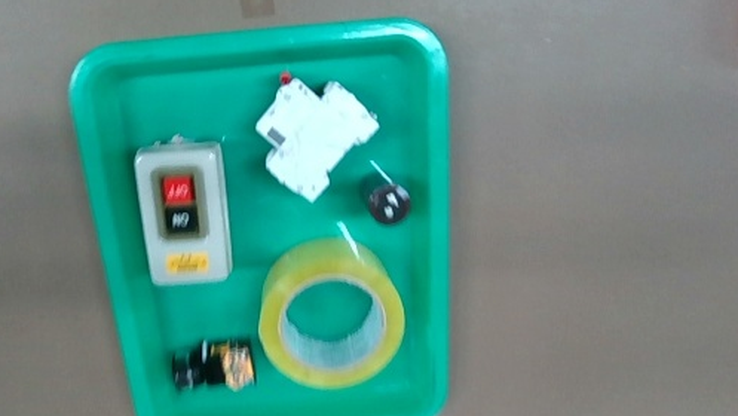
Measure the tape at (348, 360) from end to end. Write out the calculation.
Real size ≈ 11.9 cm
Edge pixels: (331, 239), (331, 388)
Size in the image = 388 − 239 = 149 px
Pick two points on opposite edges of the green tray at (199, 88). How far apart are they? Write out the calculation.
Real size ≈ 26.1 cm
Edge pixels: (103, 251), (448, 219)
Size in the image = √((448 − 103)² + (251 − 219)²) = 346 px
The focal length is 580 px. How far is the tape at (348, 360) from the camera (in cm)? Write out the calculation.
Depth = focal length × real size / size in the image = 580 × 11.9 / 149 = 46.3 cm
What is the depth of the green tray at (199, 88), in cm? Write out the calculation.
Depth = focal length × real size / size in the image = 580 × 26.1 / 346 = 43.8 cm
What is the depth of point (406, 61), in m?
0.413
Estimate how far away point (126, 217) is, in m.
0.435
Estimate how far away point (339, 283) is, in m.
0.482
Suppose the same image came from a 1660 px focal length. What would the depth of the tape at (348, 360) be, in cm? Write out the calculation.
Depth = focal length × real size / size in the image = 1660 × 11.9 / 149 = 132.6 cm
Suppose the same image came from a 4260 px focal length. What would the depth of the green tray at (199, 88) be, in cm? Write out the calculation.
Depth = focal length × real size / size in the image = 4260 × 26.1 / 346 = 321.3 cm
